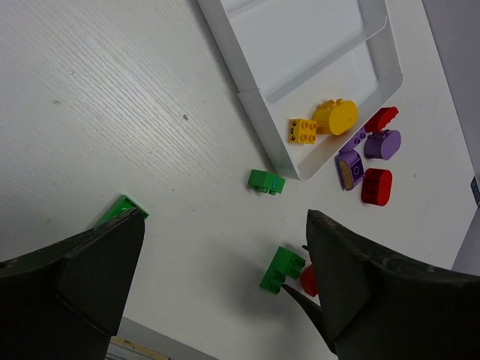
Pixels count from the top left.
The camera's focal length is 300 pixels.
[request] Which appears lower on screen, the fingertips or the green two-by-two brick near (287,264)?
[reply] The green two-by-two brick near (287,264)
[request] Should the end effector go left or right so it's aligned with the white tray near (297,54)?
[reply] Right
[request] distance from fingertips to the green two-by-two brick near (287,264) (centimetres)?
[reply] Around 27.9 cm
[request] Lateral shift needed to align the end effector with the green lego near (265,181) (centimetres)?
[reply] Right: 4.2 cm
